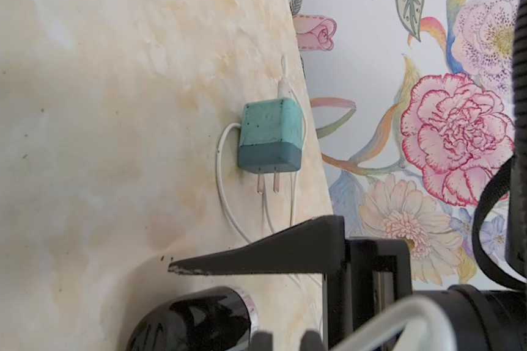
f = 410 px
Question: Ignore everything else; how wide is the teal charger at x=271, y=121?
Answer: 4.5 centimetres.

